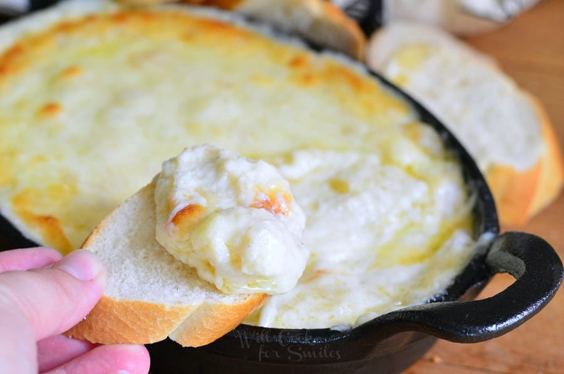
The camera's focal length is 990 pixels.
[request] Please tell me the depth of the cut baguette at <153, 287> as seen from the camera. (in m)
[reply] I'd estimate 0.303 m.
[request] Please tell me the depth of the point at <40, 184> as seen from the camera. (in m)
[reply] I'd estimate 0.364 m.
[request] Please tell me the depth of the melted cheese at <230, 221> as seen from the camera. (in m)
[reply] I'd estimate 0.294 m.
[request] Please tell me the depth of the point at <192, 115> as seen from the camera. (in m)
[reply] I'd estimate 0.405 m.
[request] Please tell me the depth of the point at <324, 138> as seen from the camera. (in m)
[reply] I'd estimate 0.402 m.
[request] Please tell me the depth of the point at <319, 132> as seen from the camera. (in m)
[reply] I'd estimate 0.406 m.
